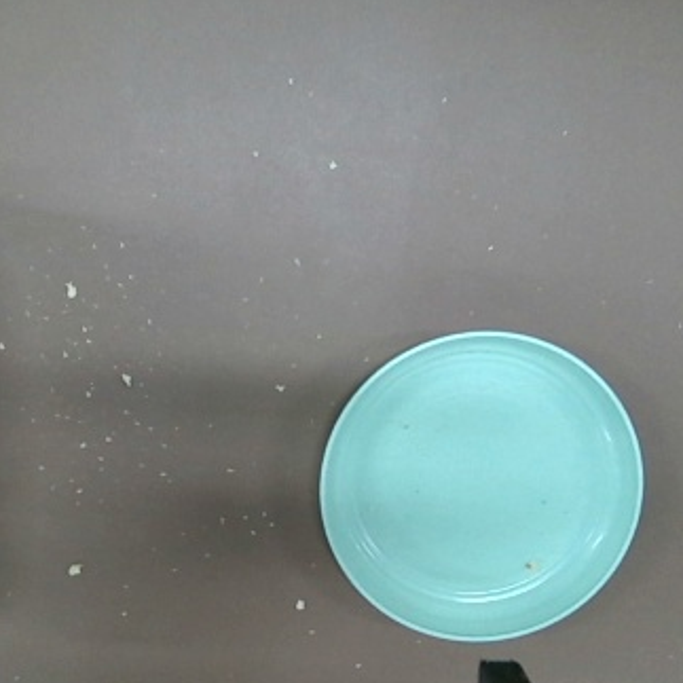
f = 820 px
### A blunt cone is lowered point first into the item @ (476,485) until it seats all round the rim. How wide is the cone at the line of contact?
7.3 inches.

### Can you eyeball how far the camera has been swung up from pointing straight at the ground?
7°.

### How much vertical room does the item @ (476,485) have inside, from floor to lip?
0.5 inches.

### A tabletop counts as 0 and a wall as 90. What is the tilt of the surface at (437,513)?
2°.

